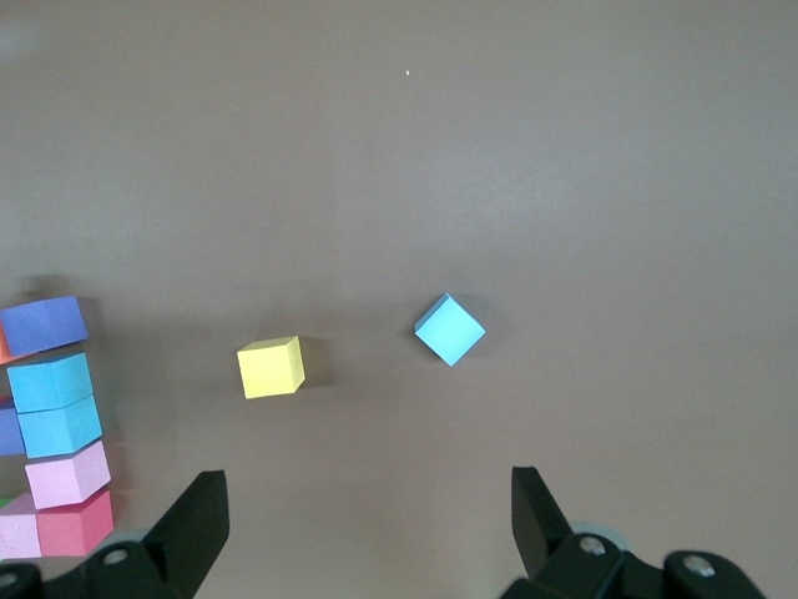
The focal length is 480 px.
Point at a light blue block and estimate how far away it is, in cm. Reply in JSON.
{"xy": [51, 383], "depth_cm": 60.0}
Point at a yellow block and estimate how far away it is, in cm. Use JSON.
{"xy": [272, 371], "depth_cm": 58.7}
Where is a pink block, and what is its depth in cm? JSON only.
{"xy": [62, 481], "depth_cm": 61.4}
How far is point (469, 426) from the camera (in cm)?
65.0
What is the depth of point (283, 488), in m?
0.672
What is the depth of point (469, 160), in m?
0.604
